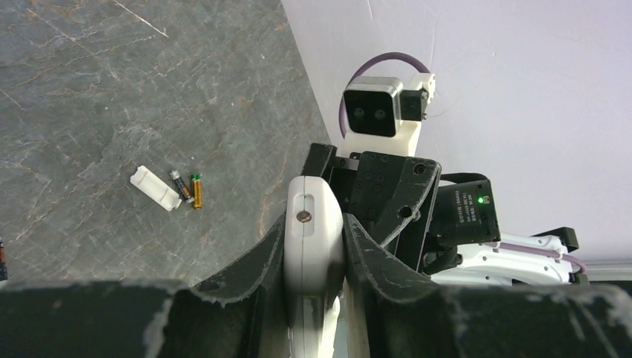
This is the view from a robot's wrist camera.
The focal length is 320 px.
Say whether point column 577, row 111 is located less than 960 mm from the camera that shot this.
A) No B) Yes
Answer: B
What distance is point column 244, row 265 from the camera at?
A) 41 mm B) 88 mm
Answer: B
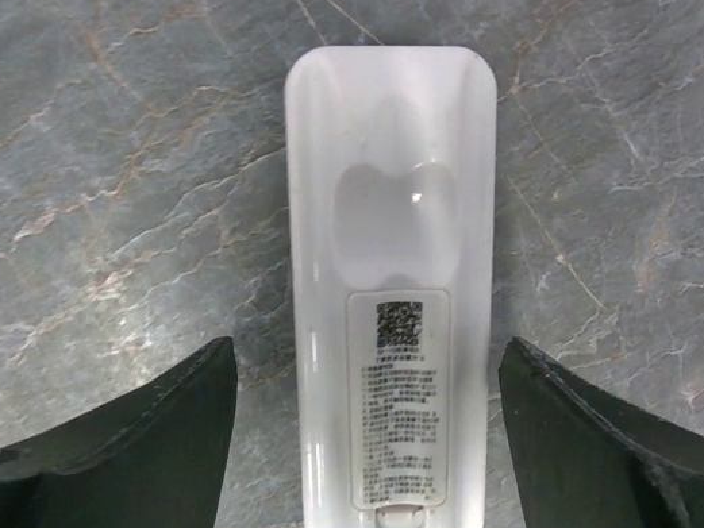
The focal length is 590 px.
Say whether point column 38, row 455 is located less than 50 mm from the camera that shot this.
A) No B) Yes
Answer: A
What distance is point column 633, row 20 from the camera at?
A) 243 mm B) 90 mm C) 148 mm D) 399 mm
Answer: C
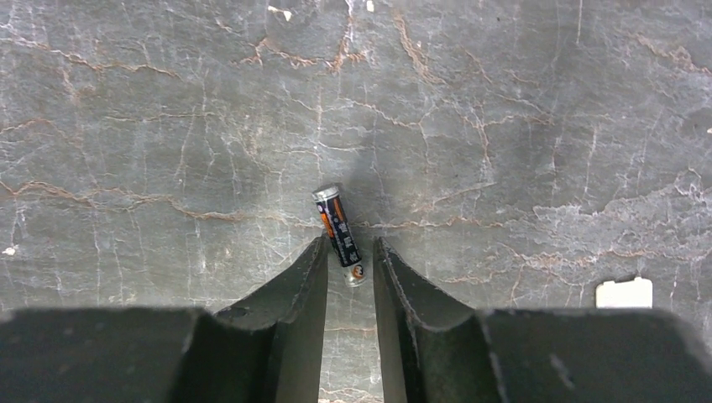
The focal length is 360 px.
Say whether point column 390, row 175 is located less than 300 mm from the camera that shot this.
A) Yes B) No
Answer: A
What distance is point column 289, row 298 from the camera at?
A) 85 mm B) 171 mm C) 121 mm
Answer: A
